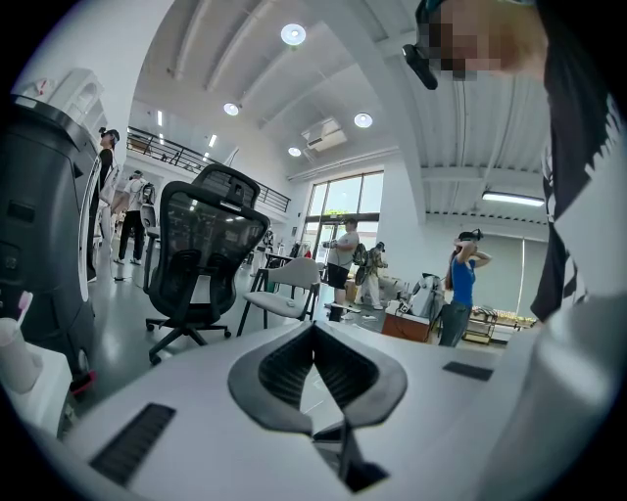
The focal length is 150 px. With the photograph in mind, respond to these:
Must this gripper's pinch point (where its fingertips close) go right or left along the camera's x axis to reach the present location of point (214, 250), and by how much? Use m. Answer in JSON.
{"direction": "left", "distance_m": 0.492}

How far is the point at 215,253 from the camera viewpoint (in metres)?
0.660

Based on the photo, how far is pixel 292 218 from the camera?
20.952ft

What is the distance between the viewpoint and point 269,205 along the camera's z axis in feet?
19.632

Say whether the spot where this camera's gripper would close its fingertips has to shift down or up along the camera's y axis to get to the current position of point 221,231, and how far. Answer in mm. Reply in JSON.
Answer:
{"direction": "up", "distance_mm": 135}

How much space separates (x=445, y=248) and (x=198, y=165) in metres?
7.739

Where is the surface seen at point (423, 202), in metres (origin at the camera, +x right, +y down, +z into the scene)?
(2.211, -0.935, 2.457)

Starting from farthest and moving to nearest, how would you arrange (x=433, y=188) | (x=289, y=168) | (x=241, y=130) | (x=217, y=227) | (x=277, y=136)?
(x=289, y=168), (x=277, y=136), (x=241, y=130), (x=433, y=188), (x=217, y=227)

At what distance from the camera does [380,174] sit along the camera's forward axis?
4.455 m

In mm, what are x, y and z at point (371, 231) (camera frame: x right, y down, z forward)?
(1853, -548, 4412)

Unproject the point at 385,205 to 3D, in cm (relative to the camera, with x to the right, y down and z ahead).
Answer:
(216.3, -127.8, 402.6)

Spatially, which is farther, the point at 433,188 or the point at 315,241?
the point at 315,241

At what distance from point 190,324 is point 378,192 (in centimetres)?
527.4

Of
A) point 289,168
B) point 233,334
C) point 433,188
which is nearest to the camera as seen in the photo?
point 233,334

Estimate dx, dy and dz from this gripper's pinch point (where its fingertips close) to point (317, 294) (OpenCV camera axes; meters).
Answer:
(0.031, 0.278, 0.940)

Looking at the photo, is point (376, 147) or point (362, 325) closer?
point (362, 325)

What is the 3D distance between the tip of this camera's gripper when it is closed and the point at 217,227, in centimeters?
67.2

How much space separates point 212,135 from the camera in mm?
3865

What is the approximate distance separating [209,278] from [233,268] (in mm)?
162

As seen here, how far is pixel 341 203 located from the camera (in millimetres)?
5303

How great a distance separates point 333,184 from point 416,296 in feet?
17.888

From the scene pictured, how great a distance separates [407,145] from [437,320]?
6.398ft

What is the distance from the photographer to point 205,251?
62.1cm

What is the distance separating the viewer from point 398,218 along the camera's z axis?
3.761 metres

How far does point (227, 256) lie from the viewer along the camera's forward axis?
2.338 ft

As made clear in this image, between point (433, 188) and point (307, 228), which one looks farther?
point (307, 228)

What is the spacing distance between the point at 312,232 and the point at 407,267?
368.6cm
